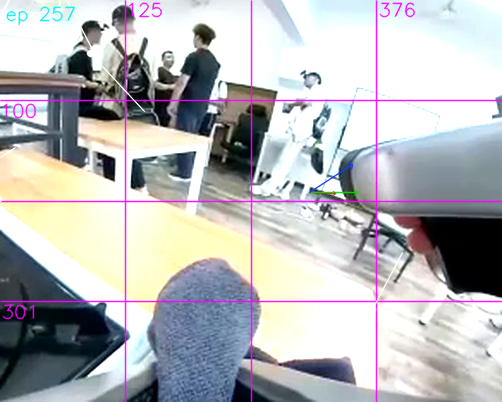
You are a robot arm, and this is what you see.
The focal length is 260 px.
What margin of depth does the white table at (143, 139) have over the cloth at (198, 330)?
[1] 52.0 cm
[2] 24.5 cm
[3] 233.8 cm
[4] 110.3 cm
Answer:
[4]
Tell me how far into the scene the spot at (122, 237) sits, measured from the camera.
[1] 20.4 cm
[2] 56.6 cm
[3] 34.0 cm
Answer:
[3]
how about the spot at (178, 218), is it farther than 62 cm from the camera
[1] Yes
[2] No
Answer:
[2]
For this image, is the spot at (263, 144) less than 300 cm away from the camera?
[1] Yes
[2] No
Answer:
[2]
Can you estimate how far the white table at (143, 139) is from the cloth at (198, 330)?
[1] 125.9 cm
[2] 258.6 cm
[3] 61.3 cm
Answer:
[1]
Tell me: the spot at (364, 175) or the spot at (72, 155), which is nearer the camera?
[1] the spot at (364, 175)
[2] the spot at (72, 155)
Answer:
[1]
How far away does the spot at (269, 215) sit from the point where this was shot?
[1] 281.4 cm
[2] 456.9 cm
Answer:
[1]
